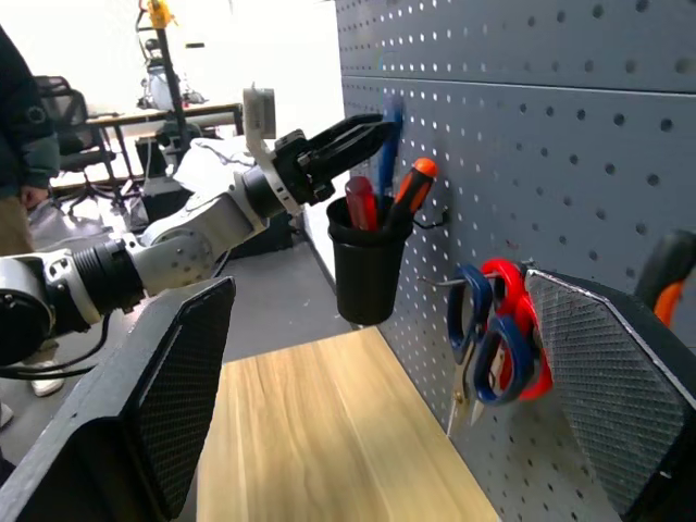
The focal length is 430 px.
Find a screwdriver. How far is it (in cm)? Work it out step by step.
Pixel: (417, 184)
Opposite edges: (396, 225), (429, 159)
Size in the image = √((429 − 396)² + (225 − 159)²) = 74 px
Physical size ≈ 6.4 cm
Depth = focal length × physical size / size in the image = 430 × 6.4 / 74 = 37.2 cm
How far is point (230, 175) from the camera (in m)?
0.388
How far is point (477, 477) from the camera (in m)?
0.448
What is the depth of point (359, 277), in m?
0.412
